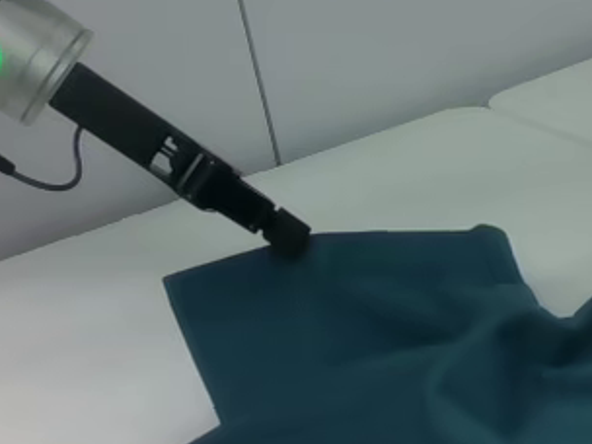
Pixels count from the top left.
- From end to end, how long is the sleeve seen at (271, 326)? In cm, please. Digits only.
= 18.5
